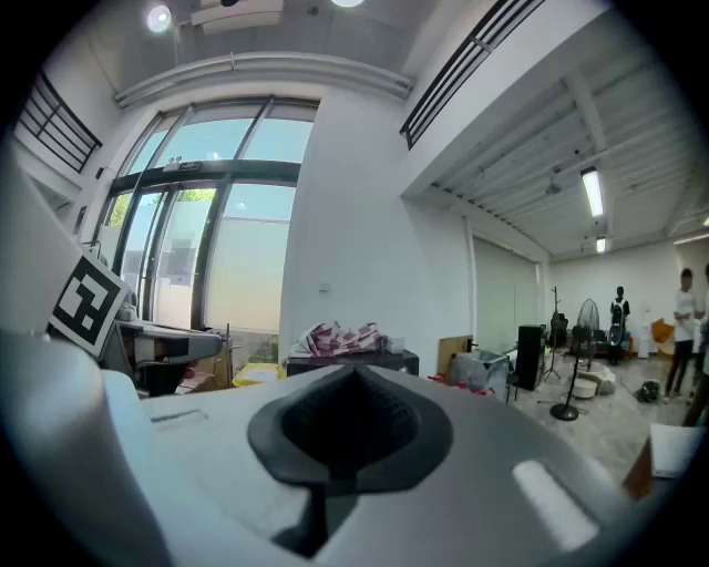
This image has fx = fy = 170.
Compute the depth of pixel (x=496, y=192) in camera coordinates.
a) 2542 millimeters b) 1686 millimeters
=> b
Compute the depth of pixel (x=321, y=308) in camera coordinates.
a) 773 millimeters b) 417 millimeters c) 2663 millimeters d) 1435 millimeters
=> d
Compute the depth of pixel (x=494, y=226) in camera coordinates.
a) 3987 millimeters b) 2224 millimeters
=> b
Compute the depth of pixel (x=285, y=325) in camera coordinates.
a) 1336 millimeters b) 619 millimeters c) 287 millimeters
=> a
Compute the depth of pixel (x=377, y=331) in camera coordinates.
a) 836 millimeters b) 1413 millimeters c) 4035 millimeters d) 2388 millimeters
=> a
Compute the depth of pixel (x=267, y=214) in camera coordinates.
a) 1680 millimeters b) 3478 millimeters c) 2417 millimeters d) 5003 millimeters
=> a
